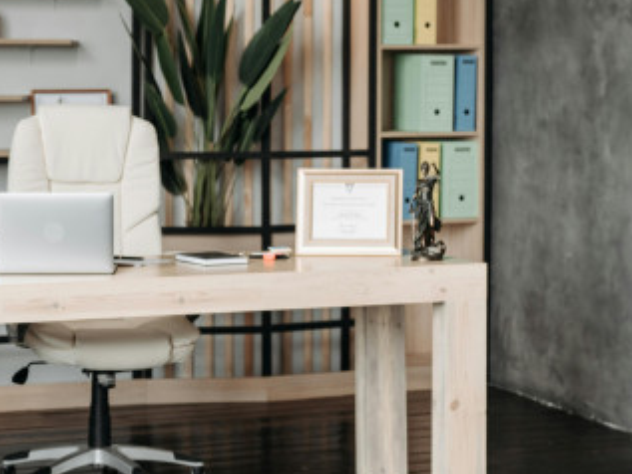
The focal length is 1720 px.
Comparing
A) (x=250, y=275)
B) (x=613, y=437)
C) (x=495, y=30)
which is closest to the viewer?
(x=250, y=275)

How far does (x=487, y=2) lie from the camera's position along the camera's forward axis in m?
7.29

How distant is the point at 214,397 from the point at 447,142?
4.68 ft

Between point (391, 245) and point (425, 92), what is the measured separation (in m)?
2.13

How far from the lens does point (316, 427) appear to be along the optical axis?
6.33 metres

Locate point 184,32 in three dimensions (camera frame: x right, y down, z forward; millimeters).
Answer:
(-516, -803, 6836)

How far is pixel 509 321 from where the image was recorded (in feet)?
24.0

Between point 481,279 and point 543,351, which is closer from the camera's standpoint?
point 481,279

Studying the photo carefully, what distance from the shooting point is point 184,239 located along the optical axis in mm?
6735

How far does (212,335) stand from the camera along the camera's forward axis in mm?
7095

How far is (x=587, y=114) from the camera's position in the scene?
6.57 meters

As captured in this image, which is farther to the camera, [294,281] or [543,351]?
[543,351]

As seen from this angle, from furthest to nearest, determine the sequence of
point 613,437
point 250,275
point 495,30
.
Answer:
point 495,30, point 613,437, point 250,275

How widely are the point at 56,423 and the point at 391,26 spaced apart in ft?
6.82

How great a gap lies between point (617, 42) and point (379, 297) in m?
1.99

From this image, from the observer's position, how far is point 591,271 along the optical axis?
6555 mm

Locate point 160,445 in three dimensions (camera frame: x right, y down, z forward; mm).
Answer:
(-542, 727, 6009)

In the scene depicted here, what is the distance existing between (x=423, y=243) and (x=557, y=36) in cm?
202

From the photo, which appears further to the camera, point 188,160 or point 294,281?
point 188,160

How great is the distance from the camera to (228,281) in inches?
182

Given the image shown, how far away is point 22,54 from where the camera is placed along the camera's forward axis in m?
6.80

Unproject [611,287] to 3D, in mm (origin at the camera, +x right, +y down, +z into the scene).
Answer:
(1108, 190, 6410)

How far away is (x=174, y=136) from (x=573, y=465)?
6.83 ft
